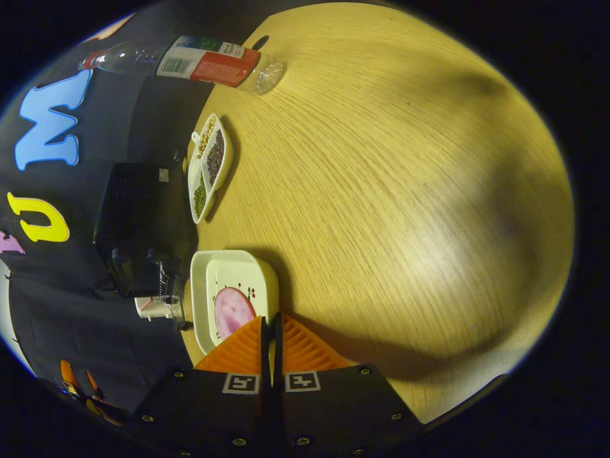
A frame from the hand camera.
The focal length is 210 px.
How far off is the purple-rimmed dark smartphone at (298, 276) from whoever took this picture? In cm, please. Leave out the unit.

no purple-rimmed dark smartphone in this image

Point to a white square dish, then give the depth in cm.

(225, 269), 19.9cm

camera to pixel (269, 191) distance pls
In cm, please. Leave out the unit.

16.3

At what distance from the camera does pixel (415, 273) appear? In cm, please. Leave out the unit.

8.2

